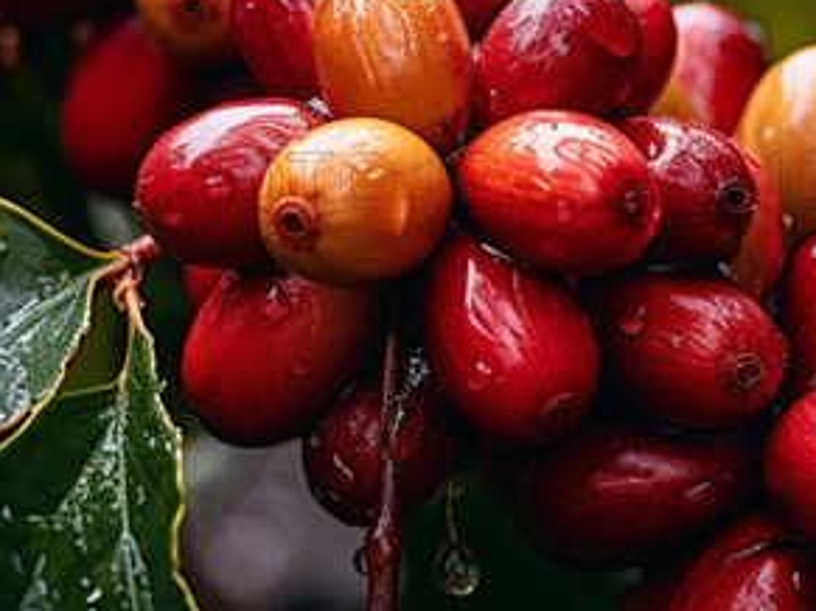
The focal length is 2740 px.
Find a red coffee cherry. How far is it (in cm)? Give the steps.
Pixel: (632, 491)
Endpoints: (517, 514), (755, 472)
Span in the image = √((755 − 517)² + (514 − 472)²) = 242 px
Real span ≈ 1.7 cm
Depth = focal length × real span ÷ span in the image = 2740 × 1.7 ÷ 242 = 19.2 cm
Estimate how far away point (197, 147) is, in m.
0.191
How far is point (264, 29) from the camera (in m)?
0.201
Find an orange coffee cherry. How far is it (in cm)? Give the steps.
Pixel: (354, 203)
Endpoints: (262, 220), (450, 183)
Span in the image = √((450 − 262)² + (220 − 183)²) = 192 px
Real span ≈ 1.3 cm
Depth = focal length × real span ÷ span in the image = 2740 × 1.3 ÷ 192 = 18.6 cm
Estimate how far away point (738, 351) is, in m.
0.189
